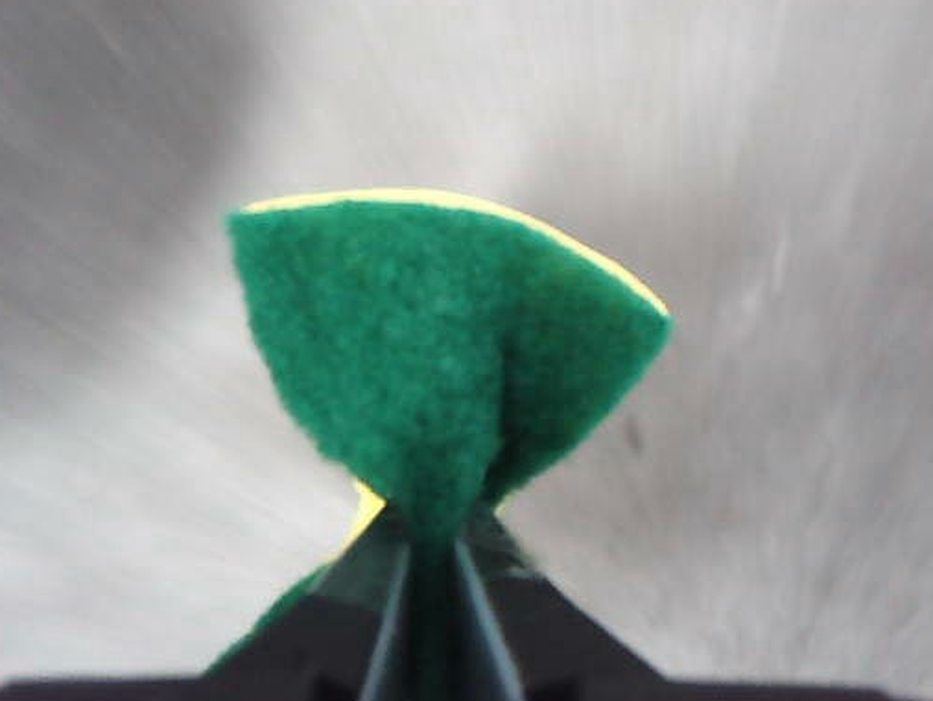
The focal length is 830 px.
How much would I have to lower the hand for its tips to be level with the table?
The tips are 7.9 cm up.
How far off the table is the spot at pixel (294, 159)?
Its height is 0.0 cm.
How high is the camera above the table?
It's 21.4 cm up.
